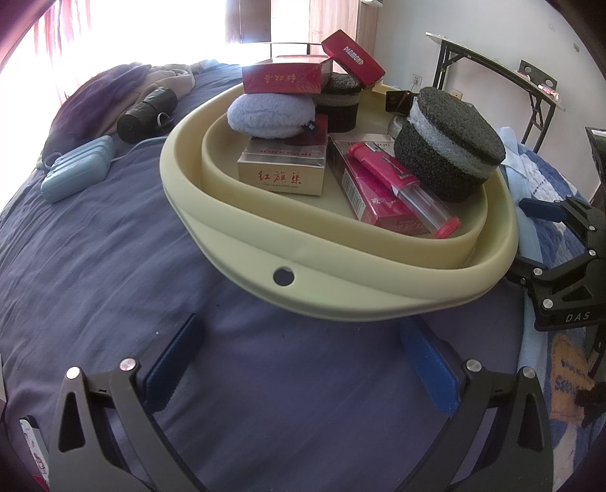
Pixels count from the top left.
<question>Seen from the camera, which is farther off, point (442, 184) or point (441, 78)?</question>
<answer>Point (441, 78).</answer>
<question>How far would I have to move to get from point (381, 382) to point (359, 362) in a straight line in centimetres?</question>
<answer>1.5 cm.</answer>
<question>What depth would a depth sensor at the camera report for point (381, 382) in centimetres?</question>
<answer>9.0 cm.</answer>
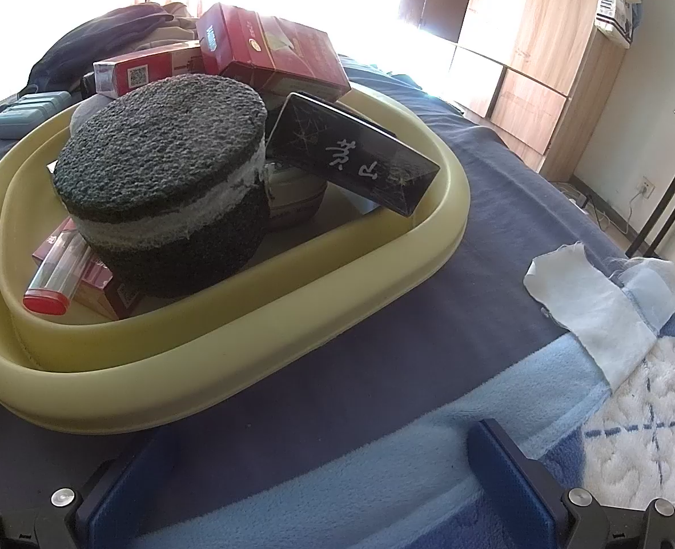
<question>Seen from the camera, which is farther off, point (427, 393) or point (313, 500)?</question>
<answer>Point (427, 393).</answer>
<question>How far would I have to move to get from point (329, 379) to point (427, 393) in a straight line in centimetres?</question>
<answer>4.3 cm.</answer>
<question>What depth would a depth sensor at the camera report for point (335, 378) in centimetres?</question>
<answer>14.9 cm.</answer>
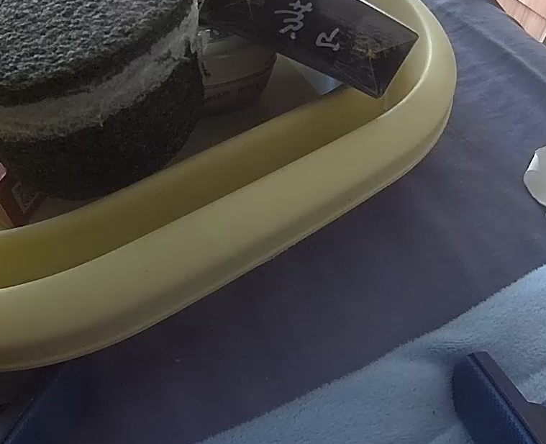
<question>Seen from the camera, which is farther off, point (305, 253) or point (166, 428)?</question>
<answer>Point (305, 253).</answer>
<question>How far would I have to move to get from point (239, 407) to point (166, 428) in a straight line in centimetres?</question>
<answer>2.3 cm.</answer>
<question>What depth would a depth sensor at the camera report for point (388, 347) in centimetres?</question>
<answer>14.3 cm.</answer>
